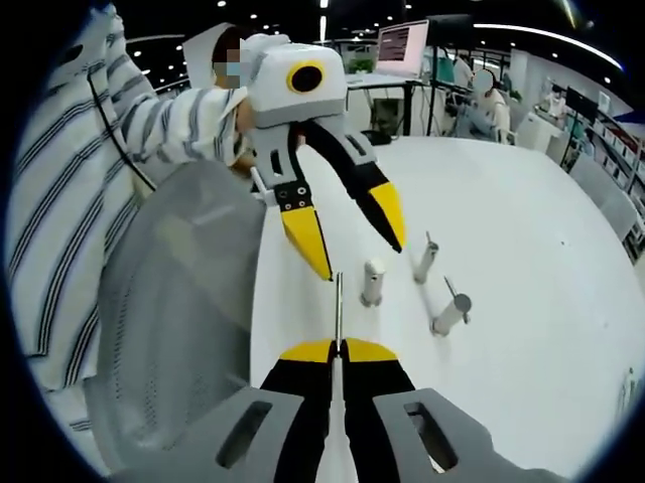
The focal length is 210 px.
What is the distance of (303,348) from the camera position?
3.62 inches

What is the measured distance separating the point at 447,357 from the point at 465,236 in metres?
0.191

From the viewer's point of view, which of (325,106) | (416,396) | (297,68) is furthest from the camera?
(325,106)

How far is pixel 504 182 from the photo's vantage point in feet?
1.271

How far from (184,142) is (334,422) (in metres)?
0.356

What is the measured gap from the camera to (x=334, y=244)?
304 mm

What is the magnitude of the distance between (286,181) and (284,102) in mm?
63

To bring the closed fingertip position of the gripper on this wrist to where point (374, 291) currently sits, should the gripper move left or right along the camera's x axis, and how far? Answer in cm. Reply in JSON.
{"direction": "right", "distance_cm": 3.8}

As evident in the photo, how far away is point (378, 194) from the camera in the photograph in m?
0.140

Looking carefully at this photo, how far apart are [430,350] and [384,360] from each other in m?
0.152

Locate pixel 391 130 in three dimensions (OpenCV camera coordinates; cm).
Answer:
(70.4, -140.4, 226.2)

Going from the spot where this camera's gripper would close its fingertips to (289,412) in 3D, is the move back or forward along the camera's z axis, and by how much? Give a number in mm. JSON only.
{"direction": "back", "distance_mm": 79}

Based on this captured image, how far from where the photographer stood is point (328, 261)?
126 mm

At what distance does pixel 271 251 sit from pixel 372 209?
20.1 centimetres

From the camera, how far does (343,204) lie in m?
0.362

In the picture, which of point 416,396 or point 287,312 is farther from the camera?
point 287,312

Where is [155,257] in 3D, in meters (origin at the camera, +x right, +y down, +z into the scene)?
(-0.208, 0.013, 0.186)

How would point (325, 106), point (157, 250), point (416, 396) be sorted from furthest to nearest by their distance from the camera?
point (157, 250) → point (325, 106) → point (416, 396)

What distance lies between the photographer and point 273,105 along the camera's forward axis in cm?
12.7

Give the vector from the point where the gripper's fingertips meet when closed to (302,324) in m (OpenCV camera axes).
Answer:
(-0.039, 0.028, 0.103)

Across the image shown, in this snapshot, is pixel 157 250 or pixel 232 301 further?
pixel 232 301

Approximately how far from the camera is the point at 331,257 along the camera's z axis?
0.289 metres

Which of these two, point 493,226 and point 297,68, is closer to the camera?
point 297,68

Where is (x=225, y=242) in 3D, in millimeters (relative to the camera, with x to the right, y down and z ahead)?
(-156, -5, 281)

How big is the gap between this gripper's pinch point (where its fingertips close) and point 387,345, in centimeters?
10.3

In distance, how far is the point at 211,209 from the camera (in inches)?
10.88

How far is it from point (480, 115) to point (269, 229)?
88.35 inches
